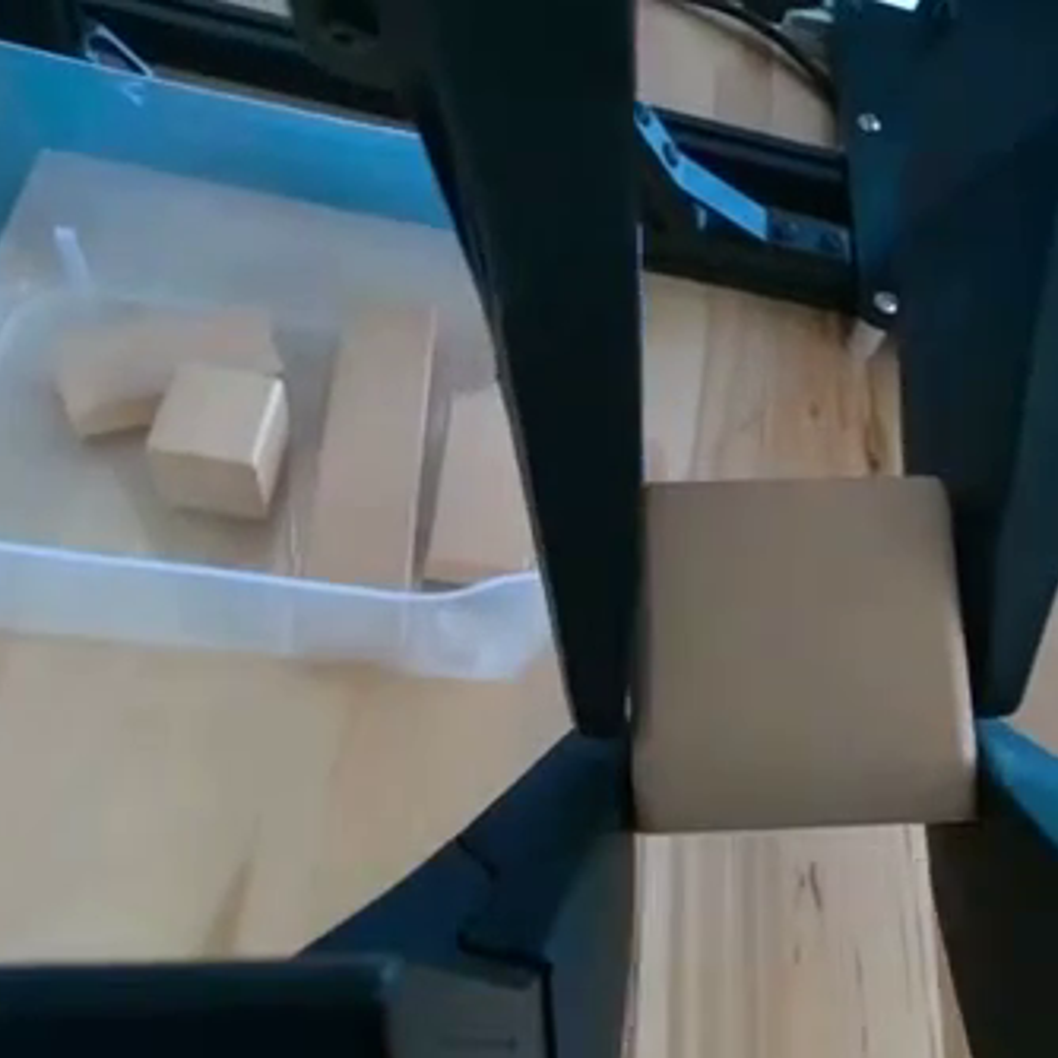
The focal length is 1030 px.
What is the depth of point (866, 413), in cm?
39.8
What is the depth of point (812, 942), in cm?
29.2
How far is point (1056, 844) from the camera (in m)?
0.072
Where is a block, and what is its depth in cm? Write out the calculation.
Position in the image: (803, 638)
Opposite edges: (798, 478), (805, 823)
Size in the image = sqrt((805 - 798)**2 + (823 - 478)**2) = 345 px
Real size ~ 3.0 cm
Depth = focal length * real size / size in the image = 1030 * 3.0 / 345 = 9.0 cm
